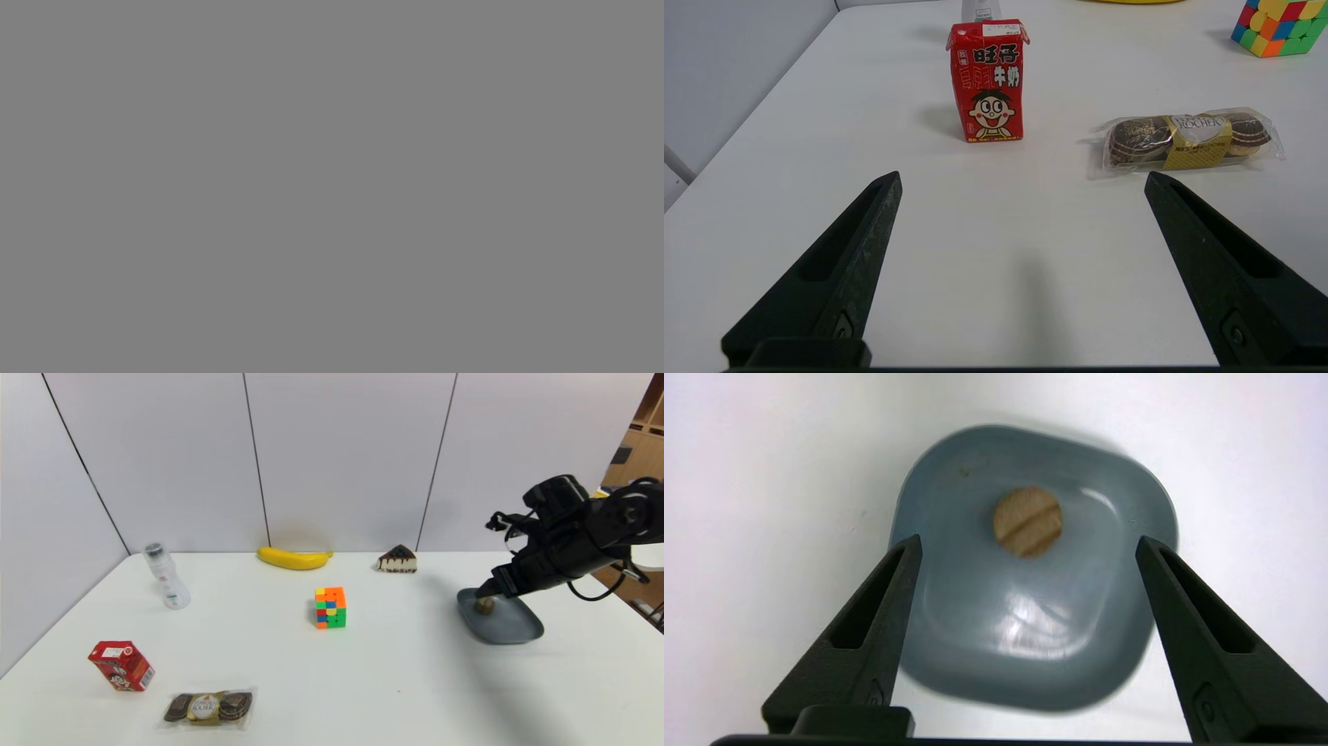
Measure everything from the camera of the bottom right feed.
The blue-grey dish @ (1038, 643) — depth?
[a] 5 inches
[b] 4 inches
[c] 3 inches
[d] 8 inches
[d] 8 inches
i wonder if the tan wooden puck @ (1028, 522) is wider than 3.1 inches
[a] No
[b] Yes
[a] No
